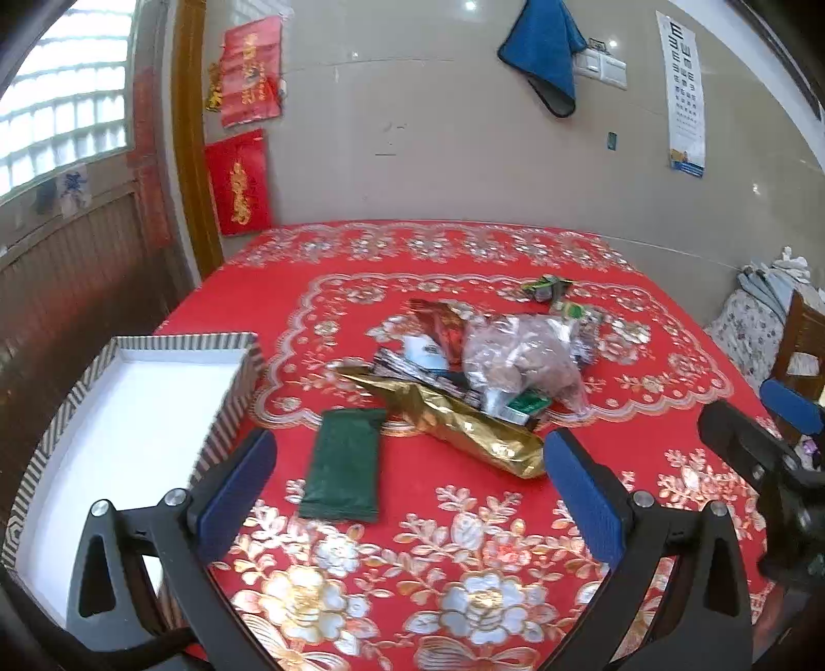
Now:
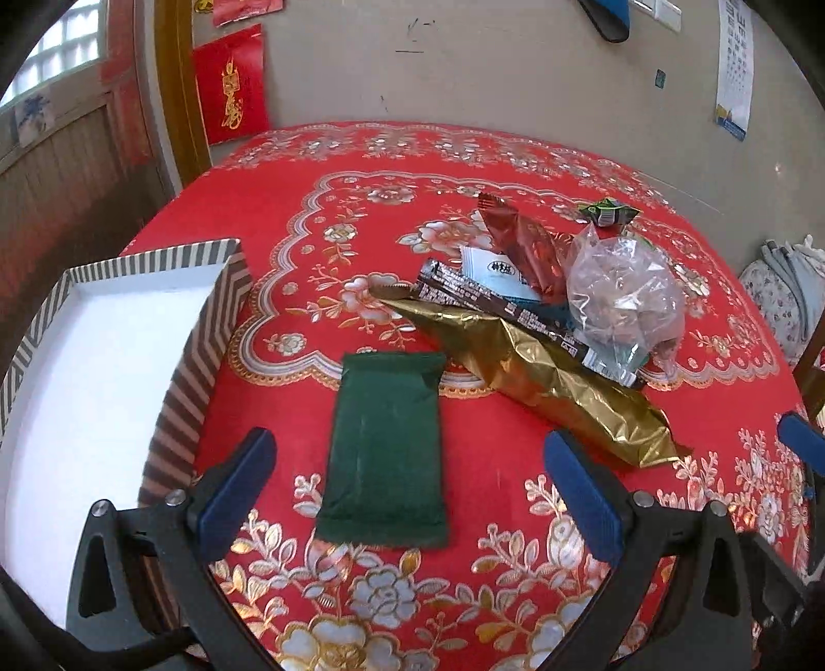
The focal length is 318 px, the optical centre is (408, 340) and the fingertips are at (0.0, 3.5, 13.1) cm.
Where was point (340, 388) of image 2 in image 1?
[318, 430]
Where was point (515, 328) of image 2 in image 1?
[427, 389]
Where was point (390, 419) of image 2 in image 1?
[347, 447]
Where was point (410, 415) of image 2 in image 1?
[359, 445]
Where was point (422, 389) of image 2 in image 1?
[367, 429]
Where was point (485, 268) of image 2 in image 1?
[420, 350]
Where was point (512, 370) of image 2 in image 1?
[427, 417]
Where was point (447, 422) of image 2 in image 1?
[386, 451]
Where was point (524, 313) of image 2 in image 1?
[440, 379]
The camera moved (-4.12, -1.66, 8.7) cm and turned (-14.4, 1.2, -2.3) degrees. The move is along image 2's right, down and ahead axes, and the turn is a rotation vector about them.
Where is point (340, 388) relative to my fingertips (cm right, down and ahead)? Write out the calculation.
Same point in image 1: (318, 430)
Lens distortion: too large to triangulate
Depth ≈ 14.5 cm
Right of the camera = (x - centre x) * depth / focal length = (340 - 408) * 14.5 / 318 = -3.1 cm
Down from the camera = (y - centre y) * depth / focal length = (388 - 340) * 14.5 / 318 = 2.2 cm
From the fingertips = (right, down, depth) - fingertips = (-3.1, 2.2, 14.5) - (0.0, 3.5, 13.1) = (-3.1, -1.3, 1.4) cm
Is that point where the fingertips would close? no
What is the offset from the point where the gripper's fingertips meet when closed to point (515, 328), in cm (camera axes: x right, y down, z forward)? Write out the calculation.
Same point in image 1: (427, 389)
Lens distortion: small
With the camera's turn undone = (427, 389) rotated by (14.4, -1.2, 2.3) degrees = (420, 309)
Parallax in x = 420 - 515 = -95 px
Pixels from centre = 420 - 408 = 12 px
Depth = (focal length * move right - pixels from centre * move ahead) / parallax = (318 * (-4.12) - 12 * 8.7) / (-95) = (-1310.16 - 104.4) / (-95) = -1414.56 / (-95) = 14.9 cm
Right of the camera ≈ 5.2 cm
Down from the camera ≈ -0.6 cm
From the fingertips = (right, down, depth) - fingertips = (5.2, -0.6, 14.9) - (0.0, 3.5, 13.1) = (5.2, -4.1, 1.8) cm
Is that point where the fingertips would close? no
